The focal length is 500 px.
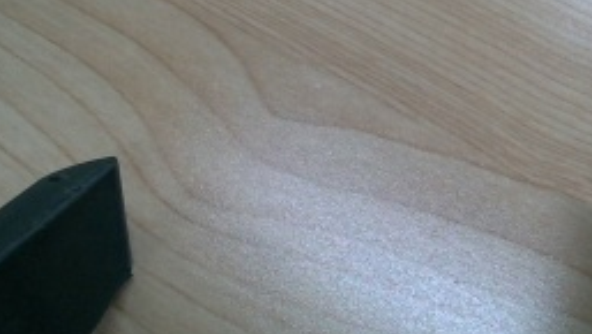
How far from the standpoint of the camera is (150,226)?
0.348 feet

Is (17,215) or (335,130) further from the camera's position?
(335,130)

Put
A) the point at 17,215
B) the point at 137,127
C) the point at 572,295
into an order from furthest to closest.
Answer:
the point at 137,127 > the point at 572,295 > the point at 17,215

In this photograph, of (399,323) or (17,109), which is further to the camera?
(17,109)

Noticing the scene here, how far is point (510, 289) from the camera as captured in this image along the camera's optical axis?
0.316ft

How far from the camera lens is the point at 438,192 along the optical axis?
10.5 cm

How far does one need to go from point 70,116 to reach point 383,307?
8.1 cm

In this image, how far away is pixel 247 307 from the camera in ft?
0.324

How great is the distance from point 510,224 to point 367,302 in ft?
0.111

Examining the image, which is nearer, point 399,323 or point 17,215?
point 17,215

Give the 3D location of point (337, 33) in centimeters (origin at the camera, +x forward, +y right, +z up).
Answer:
(12.2, 1.0, 3.3)

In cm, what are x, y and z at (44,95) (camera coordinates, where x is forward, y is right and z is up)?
(12.0, -5.9, 1.7)

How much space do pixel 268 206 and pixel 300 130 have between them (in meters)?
0.019

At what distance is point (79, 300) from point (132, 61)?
66 millimetres

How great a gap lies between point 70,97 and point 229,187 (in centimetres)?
4.5

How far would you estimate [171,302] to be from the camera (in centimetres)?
10.0

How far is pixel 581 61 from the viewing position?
0.379 ft

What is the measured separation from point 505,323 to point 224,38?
90 mm

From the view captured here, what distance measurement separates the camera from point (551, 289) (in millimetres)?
96

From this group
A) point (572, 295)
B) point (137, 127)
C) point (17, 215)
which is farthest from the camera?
point (137, 127)

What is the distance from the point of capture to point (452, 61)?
11.7 cm

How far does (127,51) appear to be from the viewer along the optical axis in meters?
0.124

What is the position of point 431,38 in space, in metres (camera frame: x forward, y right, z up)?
(0.120, 0.034, 0.032)
